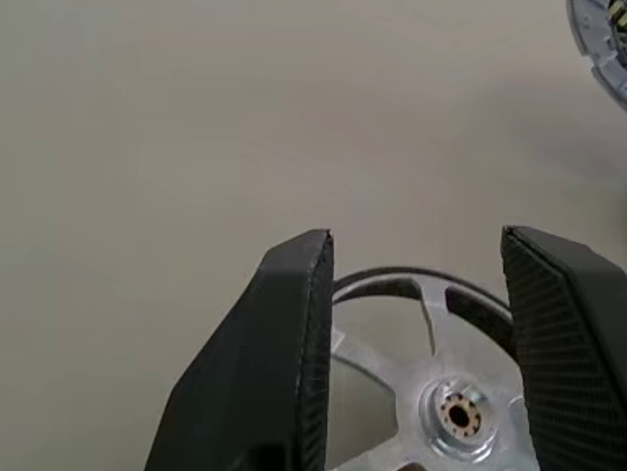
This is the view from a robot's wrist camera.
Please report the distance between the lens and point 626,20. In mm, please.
I'd estimate 238 millimeters.
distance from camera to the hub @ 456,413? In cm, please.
Depth: 14.0 centimeters.
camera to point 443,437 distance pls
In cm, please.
13.5 centimeters from the camera.
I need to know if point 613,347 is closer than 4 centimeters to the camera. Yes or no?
No
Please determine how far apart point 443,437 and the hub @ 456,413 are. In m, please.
~0.007 meters
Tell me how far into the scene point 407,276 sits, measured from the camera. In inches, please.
It's roughly 6.5 inches from the lens.
